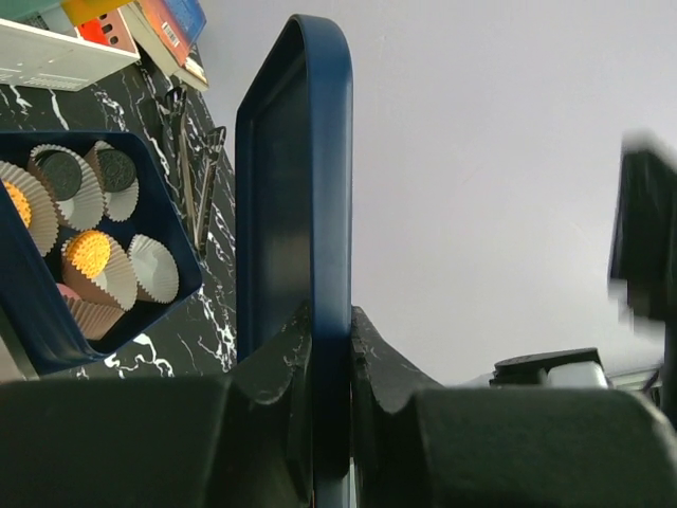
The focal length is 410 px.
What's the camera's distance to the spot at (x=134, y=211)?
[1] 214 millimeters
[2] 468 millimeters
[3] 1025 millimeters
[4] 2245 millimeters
2
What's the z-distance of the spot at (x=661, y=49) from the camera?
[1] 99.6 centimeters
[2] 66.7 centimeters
2
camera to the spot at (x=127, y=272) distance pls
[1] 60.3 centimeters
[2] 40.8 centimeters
2
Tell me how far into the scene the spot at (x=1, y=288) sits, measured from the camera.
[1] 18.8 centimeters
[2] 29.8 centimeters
2
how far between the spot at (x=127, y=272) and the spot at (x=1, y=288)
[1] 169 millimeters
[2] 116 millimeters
2
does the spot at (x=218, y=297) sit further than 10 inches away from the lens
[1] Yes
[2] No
1
